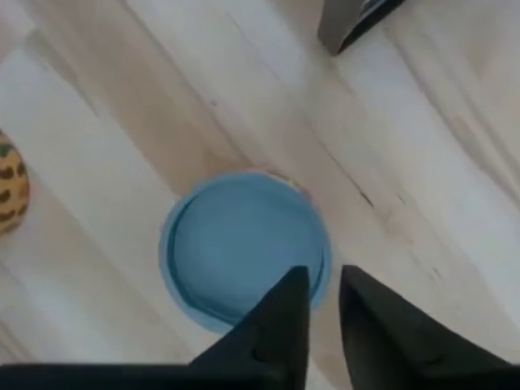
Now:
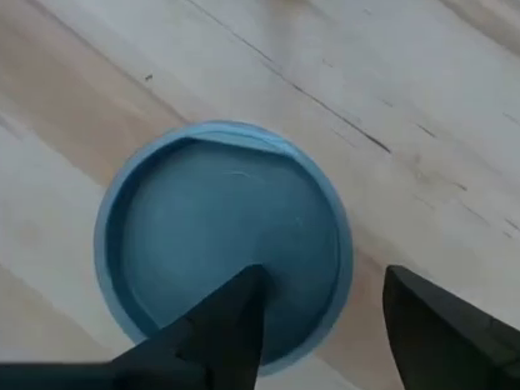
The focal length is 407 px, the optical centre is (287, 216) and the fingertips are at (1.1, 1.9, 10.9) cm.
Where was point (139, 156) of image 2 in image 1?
[207, 182]
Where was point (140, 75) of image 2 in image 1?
[208, 99]
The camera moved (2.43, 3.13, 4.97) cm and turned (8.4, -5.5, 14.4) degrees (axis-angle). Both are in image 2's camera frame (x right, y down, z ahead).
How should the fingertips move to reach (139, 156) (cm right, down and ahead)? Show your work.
Match in image 1: (207, 182)
Lens distortion: small
With the camera's turn undone = (207, 182) rotated by (-8.4, 5.5, -14.4) degrees = (248, 257)
Parallax in x = 248 - 139 = 109 px
Pixels from centre = 248 - 287 = -39 px
Depth = (focal length × move right - pixels from centre × move ahead) / parallax = (407 × 2.43 - (-39) × 4.97) / 109 = (989.01 - (-193.83)) / 109 = 1182.84 / 109 = 10.9 cm
Right of the camera = (x - centre x) × depth / focal length = (139 - 287) × 10.9 / 407 = -4.0 cm
Down from the camera = (y - centre y) × depth / focal length = (156 - 216) × 10.9 / 407 = -1.6 cm
From the fingertips = (right, down, depth) - fingertips = (-4.0, -1.6, 10.9) - (1.1, 1.9, 10.9) = (-5.1, -3.5, 0.0) cm
Is that point where the fingertips would close? no
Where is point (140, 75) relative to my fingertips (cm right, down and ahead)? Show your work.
Match in image 1: (208, 99)
Lens distortion: small
With the camera's turn undone = (208, 99) rotated by (-8.4, 5.5, -14.4) degrees = (231, 180)
Parallax in y = 180 - 75 = 105 px
Pixels from centre = 180 - 216 = -36 px
Depth = (focal length × move down - pixels from centre × move ahead) / parallax = (407 × 3.13 - (-36) × 4.97) / 105 = (1273.91 - (-178.92)) / 105 = 1452.83 / 105 = 13.8 cm
Right of the camera = (x - centre x) × depth / focal length = (140 - 287) × 13.8 / 407 = -5.0 cm
Down from the camera = (y - centre y) × depth / focal length = (75 - 216) × 13.8 / 407 = -4.8 cm
From the fingertips = (right, down, depth) - fingertips = (-5.0, -4.8, 13.8) - (1.1, 1.9, 10.9) = (-6.1, -6.7, 2.9) cm
Is that point where the fingertips would close? no
